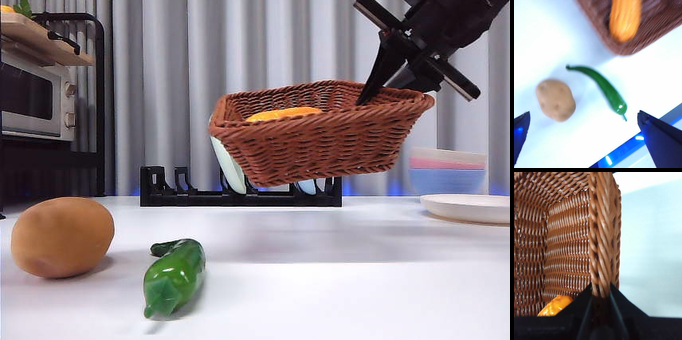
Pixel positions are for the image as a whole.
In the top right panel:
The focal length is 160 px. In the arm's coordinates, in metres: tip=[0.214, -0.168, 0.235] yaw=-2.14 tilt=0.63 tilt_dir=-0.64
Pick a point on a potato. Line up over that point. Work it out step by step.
Potato: at (555, 99)
Going straight down, the gripper lands at: (579, 123)
Offset right in the image ≈ -0.045 m
Offset up in the image ≈ 0.040 m
Image right, in the arm's axes = (cos(yaw), sin(yaw)) = (cos(-2.14), sin(-2.14)) = (-0.539, -0.842)
Image up, in the arm's axes = (-sin(yaw), cos(yaw)) = (0.842, -0.539)
Move = offset right × image right + offset up × image up = -0.045 × (-0.539, -0.842) + 0.040 × (0.842, -0.539) = (0.058, 0.016) m
New position = tip + move = (0.214, -0.168) + (0.058, 0.016) = (0.272, -0.152) m
Length of the move = √(0.058² + 0.016²) = 0.060 m
Lined up before moving (within 0.02 m)? 0.060 ≥ 0.02, so no
